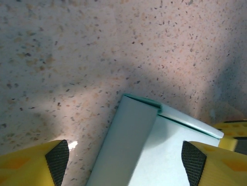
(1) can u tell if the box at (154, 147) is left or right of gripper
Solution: right
